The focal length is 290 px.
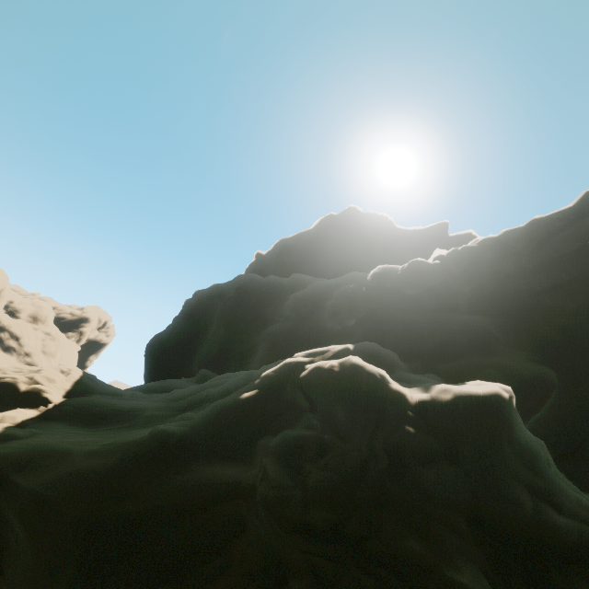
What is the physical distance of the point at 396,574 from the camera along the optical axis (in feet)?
20.0

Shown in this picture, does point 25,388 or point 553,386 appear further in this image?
point 25,388

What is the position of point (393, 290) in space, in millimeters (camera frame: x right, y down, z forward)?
(6430, -269, 19141)

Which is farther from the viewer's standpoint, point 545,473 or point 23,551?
point 23,551

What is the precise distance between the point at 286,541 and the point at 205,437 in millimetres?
3944

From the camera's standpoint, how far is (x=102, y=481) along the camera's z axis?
7805 mm

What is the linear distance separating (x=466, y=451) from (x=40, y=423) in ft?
50.2

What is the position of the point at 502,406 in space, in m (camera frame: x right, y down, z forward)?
(4.86, 2.62, 6.90)

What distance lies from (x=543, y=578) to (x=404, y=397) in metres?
4.08

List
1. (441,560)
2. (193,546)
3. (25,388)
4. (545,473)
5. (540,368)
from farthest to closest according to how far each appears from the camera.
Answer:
(25,388) → (540,368) → (193,546) → (545,473) → (441,560)

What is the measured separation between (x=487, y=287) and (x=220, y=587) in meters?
19.5

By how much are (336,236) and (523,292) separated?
3435cm

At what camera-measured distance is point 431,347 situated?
1469cm

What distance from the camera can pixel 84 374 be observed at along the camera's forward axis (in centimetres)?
1748

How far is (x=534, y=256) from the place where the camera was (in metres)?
16.8

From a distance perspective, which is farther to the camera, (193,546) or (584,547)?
(193,546)

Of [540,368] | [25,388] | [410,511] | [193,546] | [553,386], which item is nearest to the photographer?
[410,511]

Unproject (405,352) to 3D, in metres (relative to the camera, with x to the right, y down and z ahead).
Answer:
(5.56, 2.93, 14.77)

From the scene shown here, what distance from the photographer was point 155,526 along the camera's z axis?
24.2ft

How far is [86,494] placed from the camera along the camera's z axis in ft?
24.6

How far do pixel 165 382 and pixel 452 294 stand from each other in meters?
20.7

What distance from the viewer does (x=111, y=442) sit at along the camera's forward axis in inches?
367

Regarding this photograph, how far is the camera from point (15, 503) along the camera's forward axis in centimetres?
786
